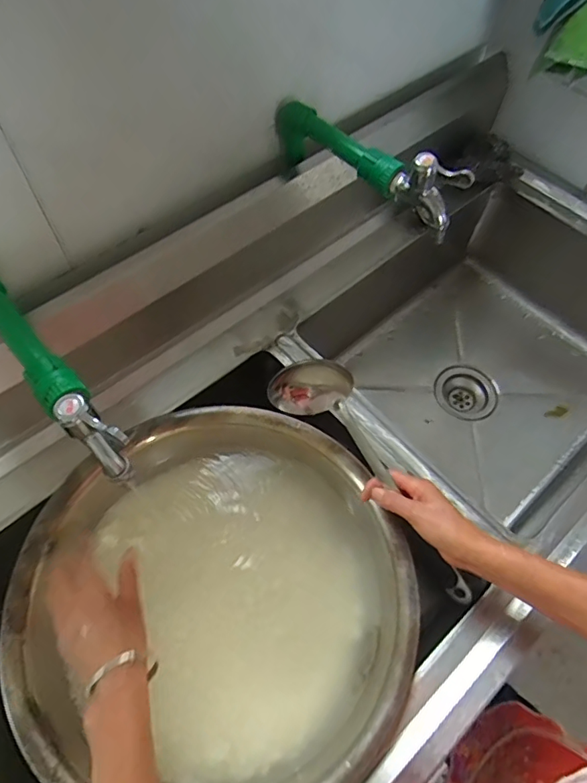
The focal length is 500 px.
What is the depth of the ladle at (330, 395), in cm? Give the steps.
Endpoints: (270, 381), (472, 598)
True size ≈ 32.7 cm
Apparent size = √((472 − 270)² + (598 − 381)²) = 296 px
Depth = focal length × true size / apparent size = 500 × 32.7 / 296 = 55.2 cm
